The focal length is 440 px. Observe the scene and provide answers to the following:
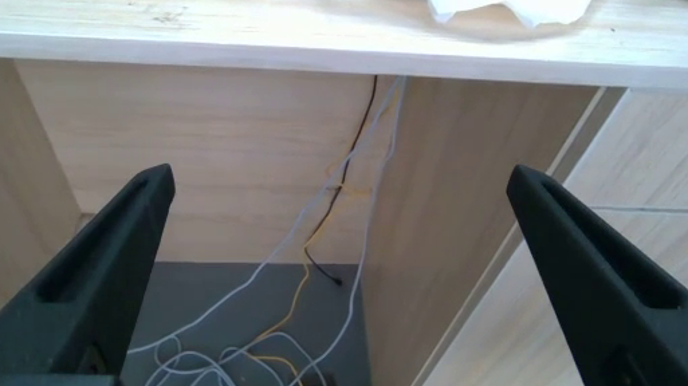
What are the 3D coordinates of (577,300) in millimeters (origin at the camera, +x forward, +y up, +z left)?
(107, -25, -54)

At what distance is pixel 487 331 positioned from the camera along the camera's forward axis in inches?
23.54

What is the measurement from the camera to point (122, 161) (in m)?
0.941

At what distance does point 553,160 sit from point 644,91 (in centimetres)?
9.2

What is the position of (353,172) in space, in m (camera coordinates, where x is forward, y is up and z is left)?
(1.003, 0.045, -0.019)

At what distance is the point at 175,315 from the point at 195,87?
615 mm

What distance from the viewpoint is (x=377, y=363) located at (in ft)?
3.347

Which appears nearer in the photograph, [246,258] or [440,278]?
[440,278]

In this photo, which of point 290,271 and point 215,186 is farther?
point 290,271

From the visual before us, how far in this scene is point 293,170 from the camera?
0.993 metres

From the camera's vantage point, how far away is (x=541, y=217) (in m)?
0.125

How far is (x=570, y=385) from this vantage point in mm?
768

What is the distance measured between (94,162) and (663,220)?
0.990m

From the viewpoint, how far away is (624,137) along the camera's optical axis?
36.0 cm

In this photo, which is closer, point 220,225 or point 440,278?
point 440,278

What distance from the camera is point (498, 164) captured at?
50.6 cm

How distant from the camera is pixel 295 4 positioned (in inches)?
12.75

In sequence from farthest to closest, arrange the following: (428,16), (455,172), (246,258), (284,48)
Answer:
1. (246,258)
2. (455,172)
3. (428,16)
4. (284,48)

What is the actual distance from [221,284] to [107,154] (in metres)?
0.456

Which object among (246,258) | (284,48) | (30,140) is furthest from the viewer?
(246,258)

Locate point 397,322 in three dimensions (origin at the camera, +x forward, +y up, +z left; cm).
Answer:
(87.0, -25.2, -10.3)

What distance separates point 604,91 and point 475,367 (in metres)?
0.480

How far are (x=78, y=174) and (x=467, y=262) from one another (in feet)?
2.807
